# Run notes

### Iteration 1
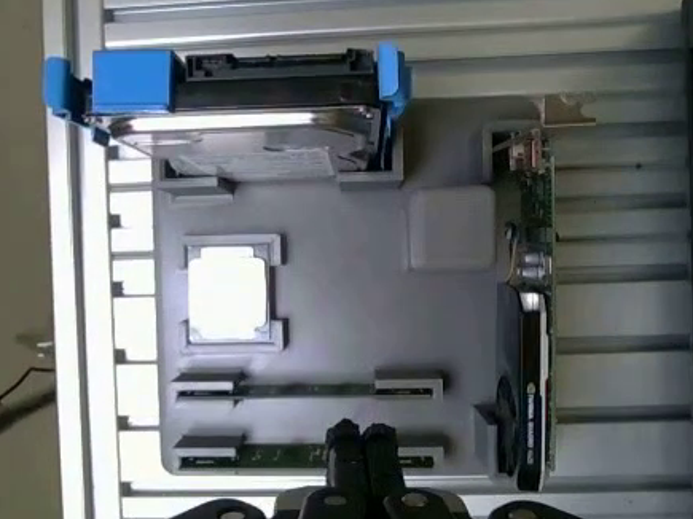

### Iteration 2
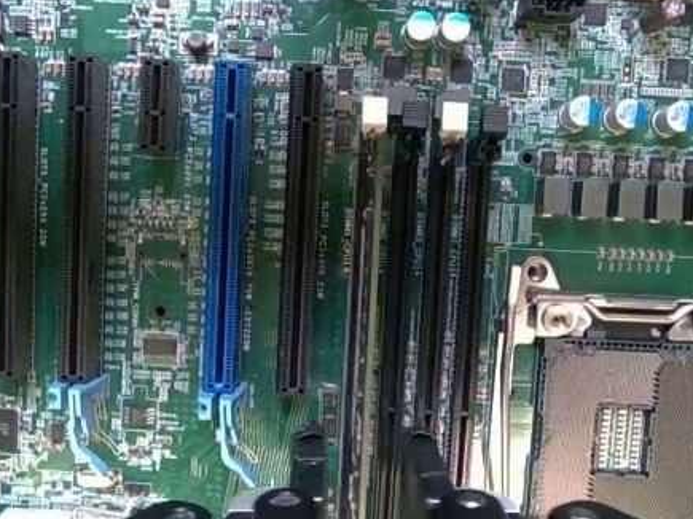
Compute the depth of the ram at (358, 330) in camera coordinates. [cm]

17.8 centimeters.

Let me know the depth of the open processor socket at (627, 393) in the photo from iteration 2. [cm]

18.2 centimeters.

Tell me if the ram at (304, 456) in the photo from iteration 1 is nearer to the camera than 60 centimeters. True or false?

True.

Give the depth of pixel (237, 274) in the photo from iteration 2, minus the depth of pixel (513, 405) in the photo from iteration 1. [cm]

-11.2 centimeters.

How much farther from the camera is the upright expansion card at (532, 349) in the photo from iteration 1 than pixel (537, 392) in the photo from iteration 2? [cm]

9.2 centimeters.

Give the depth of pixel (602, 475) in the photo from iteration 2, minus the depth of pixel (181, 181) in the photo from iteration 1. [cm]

-13.1 centimeters.

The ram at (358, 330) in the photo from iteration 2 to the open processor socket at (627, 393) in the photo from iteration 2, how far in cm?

7.9 centimeters.

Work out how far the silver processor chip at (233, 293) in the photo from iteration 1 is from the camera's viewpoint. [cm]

33.6 centimeters.

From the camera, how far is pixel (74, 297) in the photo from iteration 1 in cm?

36.0 centimeters.

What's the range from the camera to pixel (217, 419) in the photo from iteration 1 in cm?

34.9 centimeters.

